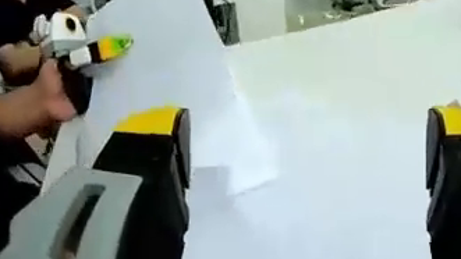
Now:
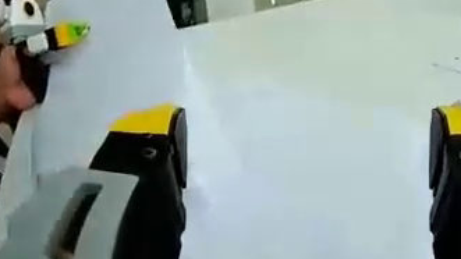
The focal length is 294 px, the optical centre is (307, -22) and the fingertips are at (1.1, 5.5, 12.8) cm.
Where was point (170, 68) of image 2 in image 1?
[212, 82]
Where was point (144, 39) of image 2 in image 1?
[187, 54]
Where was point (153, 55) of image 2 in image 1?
[197, 69]
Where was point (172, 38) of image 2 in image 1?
[216, 53]
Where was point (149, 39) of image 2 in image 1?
[193, 54]
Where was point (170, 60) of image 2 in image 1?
[213, 74]
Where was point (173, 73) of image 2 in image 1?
[215, 87]
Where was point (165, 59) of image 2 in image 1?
[208, 73]
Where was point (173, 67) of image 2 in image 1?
[215, 81]
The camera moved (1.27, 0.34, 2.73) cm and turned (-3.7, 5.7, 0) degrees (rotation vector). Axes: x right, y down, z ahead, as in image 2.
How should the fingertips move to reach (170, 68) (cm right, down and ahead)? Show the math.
Match in image 1: (212, 82)
Lens distortion: too large to triangulate
Estimated depth ~ 28.2 cm
Right of the camera ~ -14.8 cm
Down from the camera ~ 9.8 cm
Offset = (right, down, depth) - fingertips = (-14.8, 9.8, 28.2) - (1.1, 5.5, 12.8) = (-15.9, 4.3, 15.4) cm
Between the fingers? no
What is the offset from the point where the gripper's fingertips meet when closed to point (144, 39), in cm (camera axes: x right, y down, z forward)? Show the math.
Match in image 1: (187, 54)
Lens distortion: too large to triangulate
Estimated depth ~ 28.6 cm
Right of the camera ~ -18.2 cm
Down from the camera ~ 6.8 cm
Offset = (right, down, depth) - fingertips = (-18.2, 6.8, 28.6) - (1.1, 5.5, 12.8) = (-19.3, 1.3, 15.8) cm
Between the fingers? no
